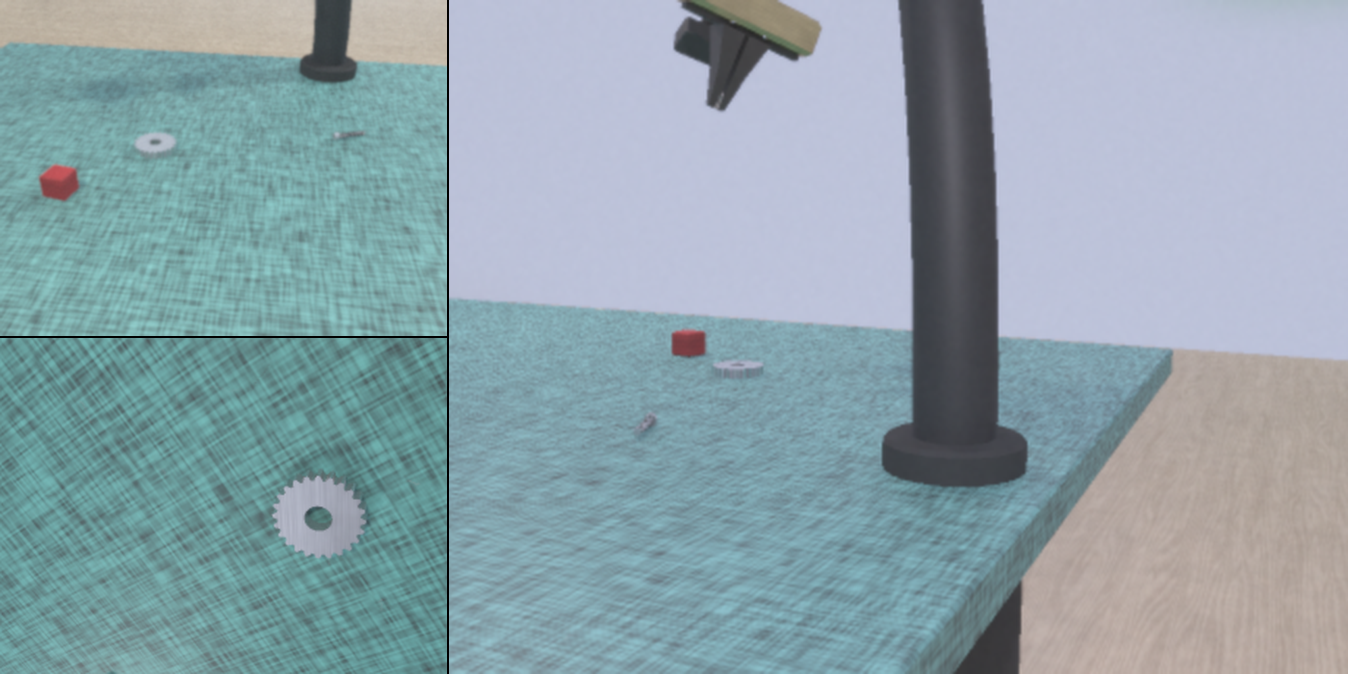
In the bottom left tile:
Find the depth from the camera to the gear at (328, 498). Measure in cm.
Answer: 33.8 centimeters
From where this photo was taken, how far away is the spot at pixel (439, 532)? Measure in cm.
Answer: 34.0 centimeters
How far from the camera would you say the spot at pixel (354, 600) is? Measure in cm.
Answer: 37.3 centimeters
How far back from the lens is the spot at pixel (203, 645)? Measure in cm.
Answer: 42.1 centimeters
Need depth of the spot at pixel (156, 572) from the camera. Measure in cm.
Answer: 40.3 centimeters
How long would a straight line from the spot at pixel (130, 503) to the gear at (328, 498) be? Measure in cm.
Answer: 11.5 centimeters
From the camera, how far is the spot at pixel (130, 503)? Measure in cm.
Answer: 38.4 centimeters
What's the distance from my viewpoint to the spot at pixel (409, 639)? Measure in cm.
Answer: 37.5 centimeters
